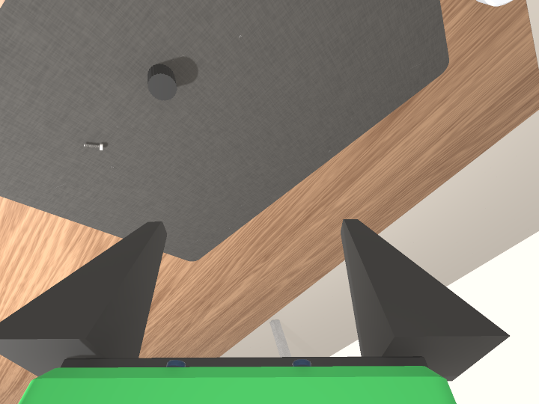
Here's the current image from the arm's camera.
Measured sideways from the fingers, the position of the bolt at (95,146) is 19.5 cm to the left.
The side offset from the fingertips to the cap at (162,82) works out to 9.9 cm to the left.
Relative to the end effector, the point at (132,43) falls on the left.
Measured along the approach axis, the fingertips are short of the point at (354,60) by 29.0 cm.
To be level with the bolt at (95,146), the gripper must still advance 19.4 cm.
Looking down the gripper's axis, the fingertips are behind the cap at (162,82) by 19.5 cm.
The estimated depth of the point at (132,43) from the camera is 27.0 cm.
